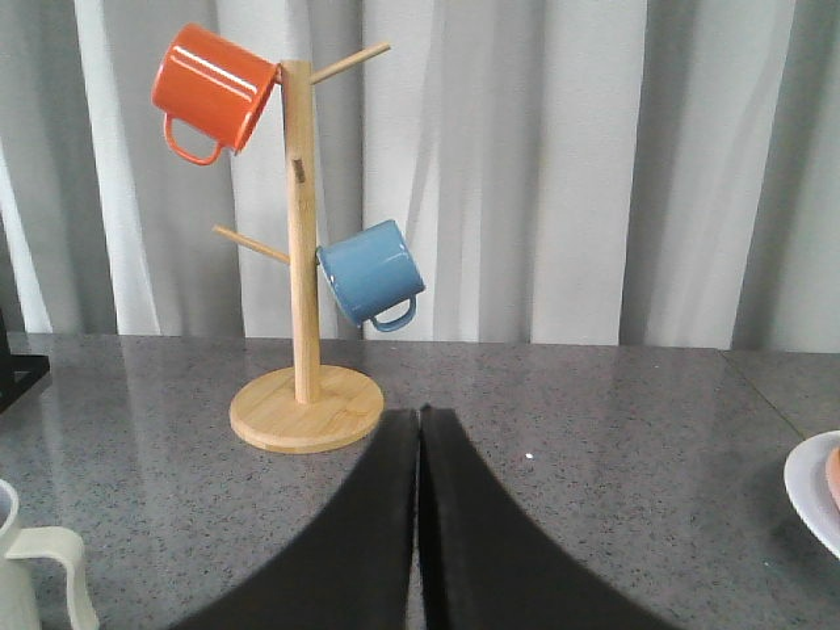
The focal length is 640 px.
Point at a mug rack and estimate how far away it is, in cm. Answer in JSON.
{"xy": [305, 407], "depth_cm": 55.3}
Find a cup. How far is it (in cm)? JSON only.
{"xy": [214, 85], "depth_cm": 43.4}
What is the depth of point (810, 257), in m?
0.68
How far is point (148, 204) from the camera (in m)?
0.65
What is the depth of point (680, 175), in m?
0.65
